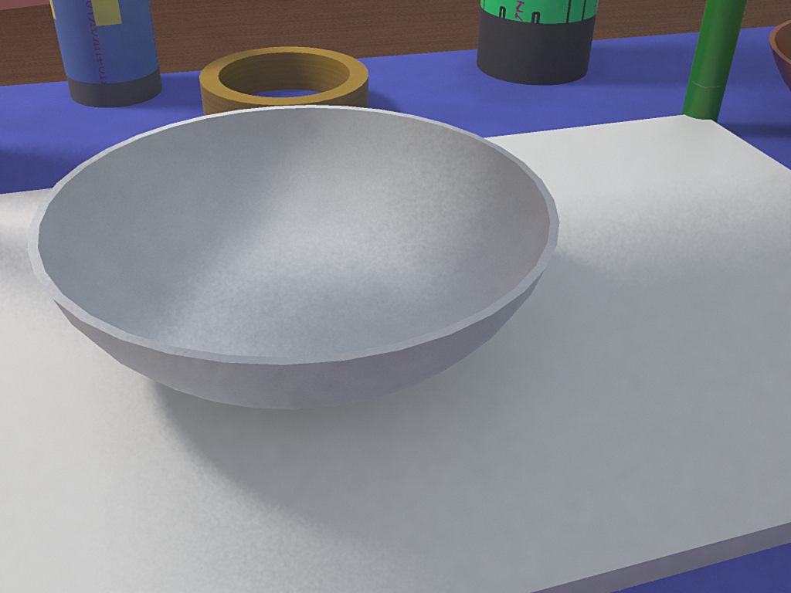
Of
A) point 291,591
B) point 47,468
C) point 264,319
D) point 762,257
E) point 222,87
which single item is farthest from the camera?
point 222,87

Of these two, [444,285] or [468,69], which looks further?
[468,69]

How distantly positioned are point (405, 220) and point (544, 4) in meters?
0.24

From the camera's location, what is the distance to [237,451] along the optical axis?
0.25 meters

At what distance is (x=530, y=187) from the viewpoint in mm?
292

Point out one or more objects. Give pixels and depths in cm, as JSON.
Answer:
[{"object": "bowl", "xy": [294, 252], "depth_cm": 33.4}]

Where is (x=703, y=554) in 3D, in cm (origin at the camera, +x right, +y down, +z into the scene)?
(8.4, 7.1, 22.5)

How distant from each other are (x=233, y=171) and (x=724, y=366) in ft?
0.67

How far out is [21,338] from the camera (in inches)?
11.51

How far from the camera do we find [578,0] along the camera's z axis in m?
0.51

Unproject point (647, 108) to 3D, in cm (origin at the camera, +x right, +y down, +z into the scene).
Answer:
(15.5, -11.6, 50.7)

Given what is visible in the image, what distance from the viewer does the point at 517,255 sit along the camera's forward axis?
28.5cm

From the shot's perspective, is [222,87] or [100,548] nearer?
[100,548]

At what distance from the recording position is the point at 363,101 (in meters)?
0.47

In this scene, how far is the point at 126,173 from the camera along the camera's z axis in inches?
12.21

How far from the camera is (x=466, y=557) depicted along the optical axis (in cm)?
21.8

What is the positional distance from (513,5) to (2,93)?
0.32 metres

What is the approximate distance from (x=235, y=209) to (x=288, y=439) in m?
0.12
